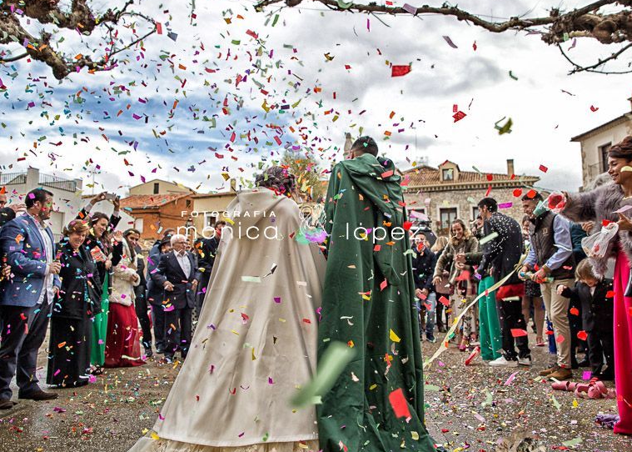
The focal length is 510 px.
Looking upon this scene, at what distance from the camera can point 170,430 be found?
3125mm

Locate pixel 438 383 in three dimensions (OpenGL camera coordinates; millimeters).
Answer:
(1462, -1874, -6061)

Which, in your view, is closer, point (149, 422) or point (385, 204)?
point (385, 204)

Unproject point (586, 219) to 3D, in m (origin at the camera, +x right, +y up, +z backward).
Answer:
(2.44, 0.06, -4.56)

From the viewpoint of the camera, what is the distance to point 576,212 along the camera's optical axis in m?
4.56

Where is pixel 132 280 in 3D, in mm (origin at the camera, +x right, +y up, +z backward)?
(-2876, -856, -7967)

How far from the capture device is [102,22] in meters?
5.58

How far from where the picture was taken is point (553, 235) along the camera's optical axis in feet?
21.3

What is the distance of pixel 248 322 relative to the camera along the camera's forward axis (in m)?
3.32

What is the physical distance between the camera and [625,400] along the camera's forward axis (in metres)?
3.93

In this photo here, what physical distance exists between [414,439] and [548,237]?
4109 mm

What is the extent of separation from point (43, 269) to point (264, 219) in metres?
3.09

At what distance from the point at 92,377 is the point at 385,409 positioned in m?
4.66

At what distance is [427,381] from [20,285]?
464 centimetres

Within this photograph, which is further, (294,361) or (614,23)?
(614,23)

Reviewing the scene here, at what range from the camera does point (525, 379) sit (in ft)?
20.1

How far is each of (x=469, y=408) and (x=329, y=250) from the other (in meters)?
2.50

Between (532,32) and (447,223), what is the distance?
37.0 meters

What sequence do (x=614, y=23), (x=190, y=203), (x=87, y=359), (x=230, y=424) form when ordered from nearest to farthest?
(x=230, y=424), (x=614, y=23), (x=87, y=359), (x=190, y=203)

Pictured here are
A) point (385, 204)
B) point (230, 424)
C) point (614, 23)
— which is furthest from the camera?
point (614, 23)

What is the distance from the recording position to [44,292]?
5.46m

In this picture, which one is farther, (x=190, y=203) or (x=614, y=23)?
(x=190, y=203)

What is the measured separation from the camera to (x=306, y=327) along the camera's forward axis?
131 inches
